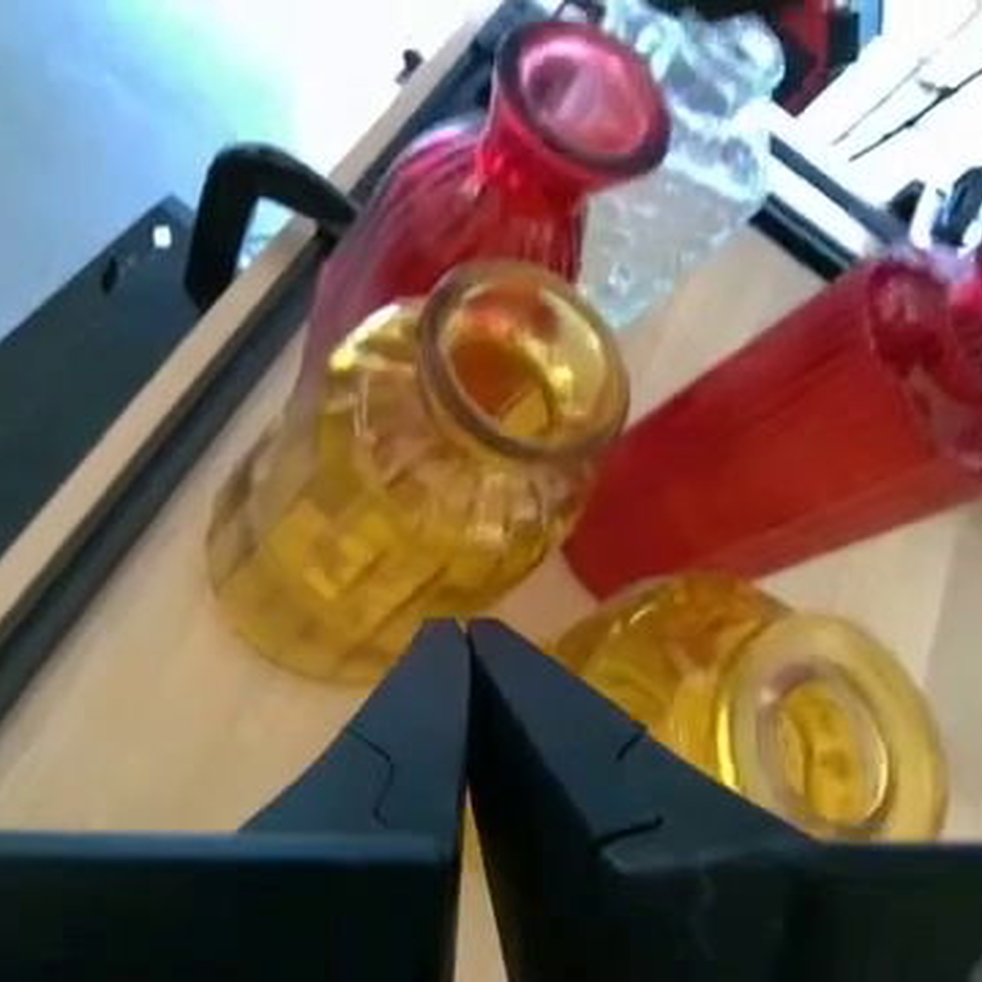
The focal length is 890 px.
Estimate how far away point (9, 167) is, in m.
1.33
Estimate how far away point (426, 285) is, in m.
0.20
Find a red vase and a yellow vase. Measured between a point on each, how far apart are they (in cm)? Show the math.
Red vase: pixel (879, 413), depth: about 17.0 cm
Yellow vase: pixel (759, 686), depth: about 14.7 cm
Difference in the image plane: about 5.9 cm
Depth difference = 17.0 - 14.7 = 2.3 cm
Total distance = sqrt(difference in the image plane^2 + depth difference^2) = sqrt(5.9^2 + 2.3^2) = 6.3 cm
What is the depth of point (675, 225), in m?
0.25
